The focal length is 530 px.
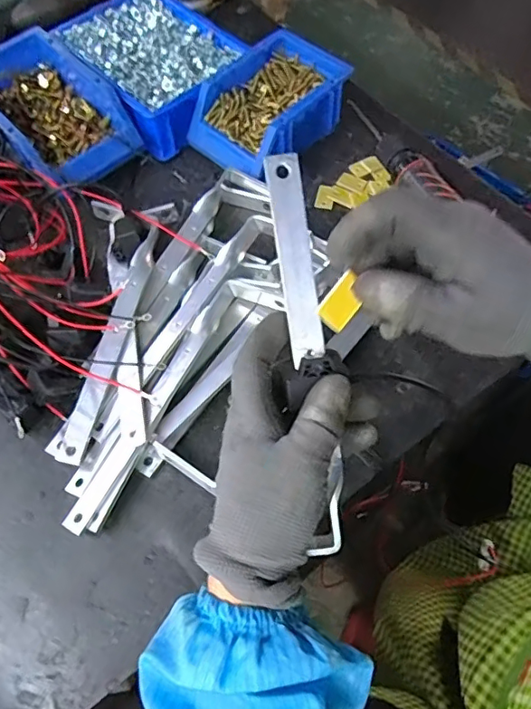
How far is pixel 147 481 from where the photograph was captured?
43.2 centimetres

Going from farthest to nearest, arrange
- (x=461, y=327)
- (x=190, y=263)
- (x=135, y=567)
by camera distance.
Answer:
(x=190, y=263)
(x=135, y=567)
(x=461, y=327)

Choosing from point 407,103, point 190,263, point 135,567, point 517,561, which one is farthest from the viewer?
point 407,103

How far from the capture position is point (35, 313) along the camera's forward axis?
18.34 inches

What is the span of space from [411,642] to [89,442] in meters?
0.36

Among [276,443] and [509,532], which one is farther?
[509,532]

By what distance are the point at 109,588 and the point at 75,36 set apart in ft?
1.90

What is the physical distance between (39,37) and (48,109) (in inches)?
2.85

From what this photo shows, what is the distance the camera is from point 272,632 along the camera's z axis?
26.5 centimetres

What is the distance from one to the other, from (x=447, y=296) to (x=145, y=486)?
0.933 ft

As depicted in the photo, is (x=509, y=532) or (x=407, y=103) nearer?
(x=509, y=532)

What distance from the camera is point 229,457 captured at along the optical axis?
0.956 feet

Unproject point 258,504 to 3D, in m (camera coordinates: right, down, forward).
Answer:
(-0.004, 0.077, 0.272)

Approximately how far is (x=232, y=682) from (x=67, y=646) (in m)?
0.19

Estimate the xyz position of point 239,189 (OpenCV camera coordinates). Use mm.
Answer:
(-27, -170, 557)

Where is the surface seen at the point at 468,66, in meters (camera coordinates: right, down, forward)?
(0.685, -0.972, 1.825)

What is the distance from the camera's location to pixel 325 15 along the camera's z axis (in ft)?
6.59

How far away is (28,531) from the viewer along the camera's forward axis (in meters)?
0.42

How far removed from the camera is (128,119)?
56.5 centimetres

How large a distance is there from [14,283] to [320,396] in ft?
1.01

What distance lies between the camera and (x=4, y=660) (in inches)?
14.71

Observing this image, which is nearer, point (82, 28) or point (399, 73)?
point (82, 28)

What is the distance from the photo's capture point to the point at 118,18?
25.07 inches
